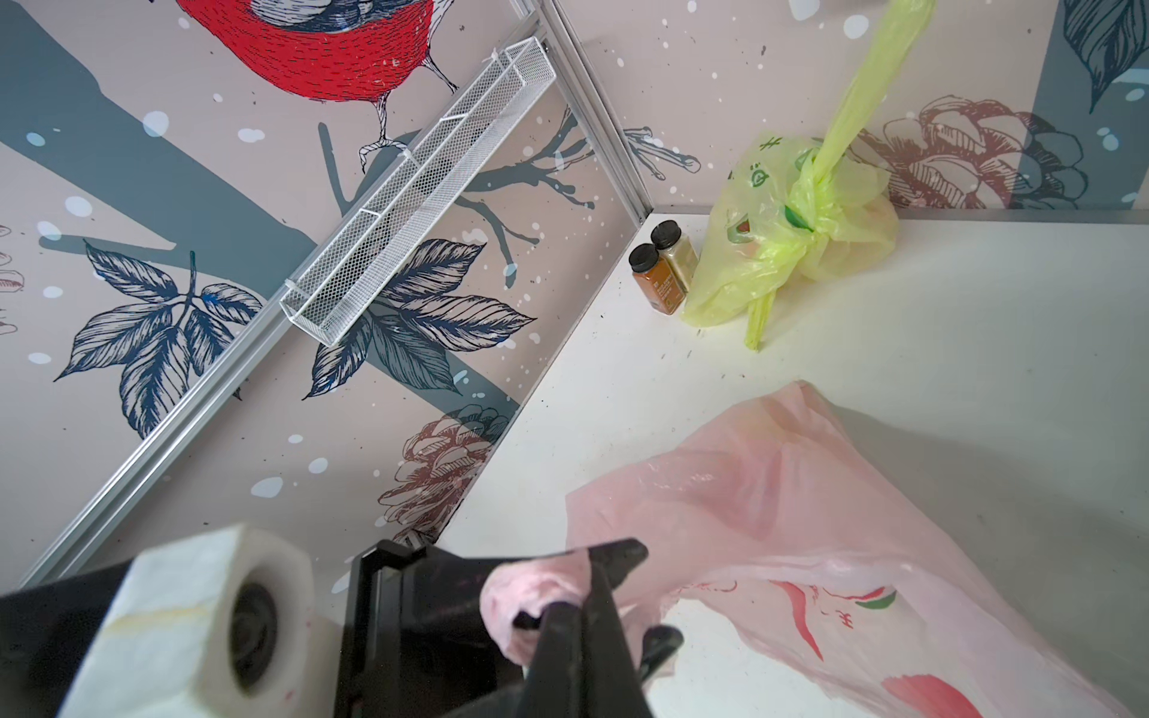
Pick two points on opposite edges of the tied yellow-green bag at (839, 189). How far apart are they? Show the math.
True span ≈ 14.3 cm
Edges: (787, 138), (893, 242)
Apparent span = √((893 - 787)² + (242 - 138)²) = 148 px
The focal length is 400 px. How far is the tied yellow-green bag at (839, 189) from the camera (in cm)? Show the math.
Distance = focal length × true span / apparent span = 400 × 14.3 / 148 = 38.6 cm
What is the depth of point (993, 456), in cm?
35.1
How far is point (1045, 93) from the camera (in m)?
0.393
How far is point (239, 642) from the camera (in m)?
0.076
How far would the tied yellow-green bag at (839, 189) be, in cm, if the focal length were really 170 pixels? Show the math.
Distance = focal length × true span / apparent span = 170 × 14.3 / 148 = 16.4 cm
